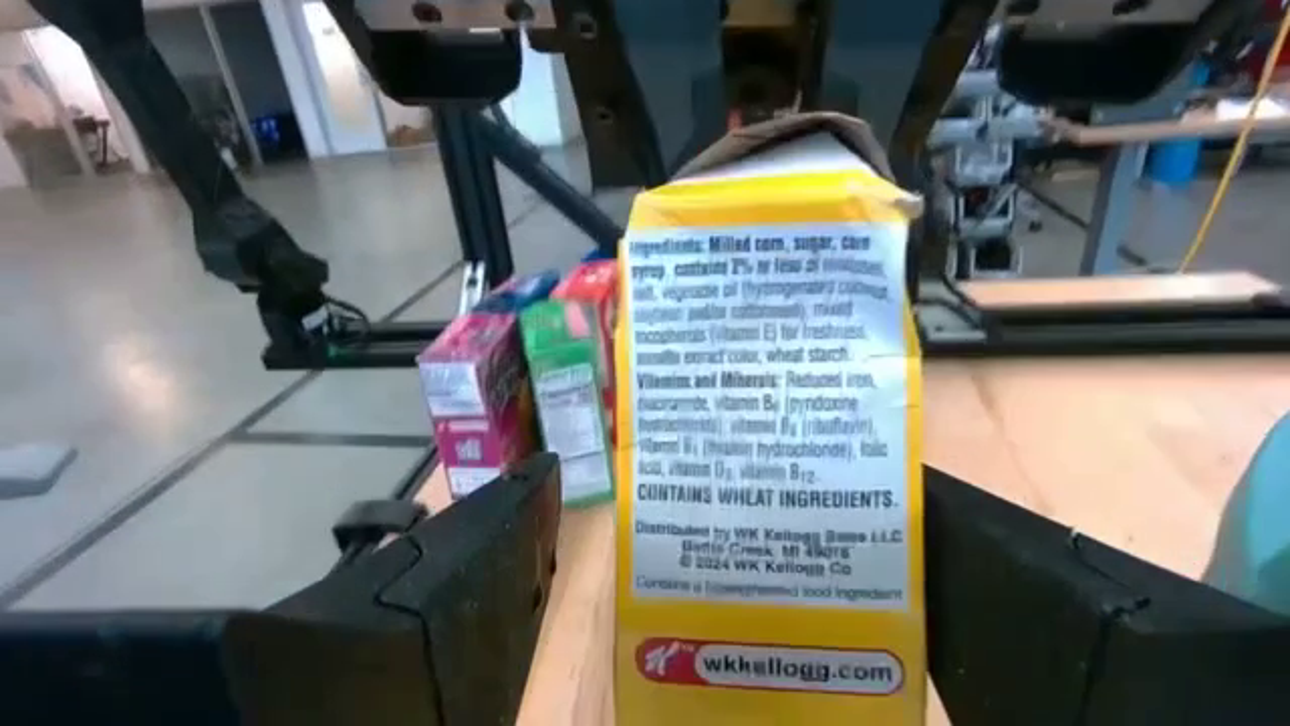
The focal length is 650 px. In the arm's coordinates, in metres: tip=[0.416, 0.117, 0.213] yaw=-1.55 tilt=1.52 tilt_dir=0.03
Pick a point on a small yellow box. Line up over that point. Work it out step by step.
Small yellow box: at (772, 634)
Going straight down, the gripper lands at: (710, 476)
Offset right in the picture ≈ 0.004 m
Offset up in the picture ≈ -0.029 m
Picture right, in the arm's axes = (cos(yaw), sin(yaw)) = (cos(-1.55), sin(-1.55)) = (0.021, -1.000)
Picture up, in the arm's axes = (-sin(yaw), cos(yaw)) = (1.000, 0.021)
Move = offset right * picture right + offset up * picture up = 0.004 * (0.021, -1.000) + (-0.029) * (1.000, 0.021) = (-0.029, -0.005) m
New position = tip + move = (0.416, 0.117) + (-0.029, -0.005) = (0.387, 0.112) m
Distance to move = sqrt((-0.029)^2 + (-0.005)^2) = 0.029 m
Lined up to begin with (within 0.02 m)? 0.029 >= 0.02, so no
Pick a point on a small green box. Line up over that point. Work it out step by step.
Small green box: at (557, 323)
Going straight down, the gripper lands at: (710, 476)
Offset right in the picture ≈ -0.078 m
Offset up in the picture ≈ 0.297 m
Picture right, in the arm's axes = (cos(yaw), sin(yaw)) = (cos(-1.55), sin(-1.55)) = (0.021, -1.000)
Picture up, in the arm's axes = (-sin(yaw), cos(yaw)) = (1.000, 0.021)
Move = offset right * picture right + offset up * picture up = -0.078 * (0.021, -1.000) + 0.297 * (1.000, 0.021) = (0.295, 0.084) m
New position = tip + move = (0.416, 0.117) + (0.295, 0.084) = (0.711, 0.201) m
Distance to move = sqrt(0.295^2 + 0.084^2) = 0.307 m
Lined up to begin with (within 0.02 m)? 0.307 >= 0.02, so no
